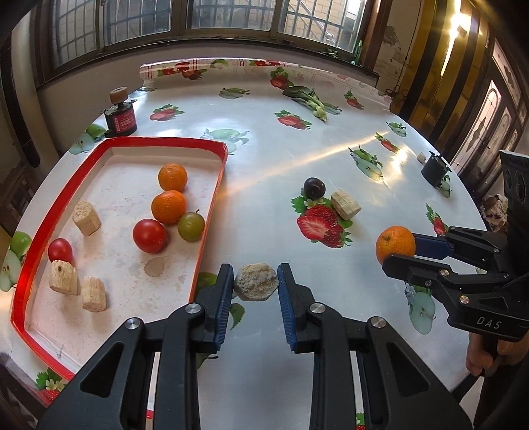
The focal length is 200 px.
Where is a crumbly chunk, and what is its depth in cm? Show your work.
Location: (255, 280)
Endpoints: (255, 263), (257, 301)
Size in pixels = √((257 - 255)² + (301 - 263)²) = 38 px
Actual size ≈ 2.3 cm
Depth = focal length · actual size / size in pixels = 200 · 2.3 / 38 = 12.1 cm
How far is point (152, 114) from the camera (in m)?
0.359
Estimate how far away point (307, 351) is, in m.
0.068
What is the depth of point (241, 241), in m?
0.203
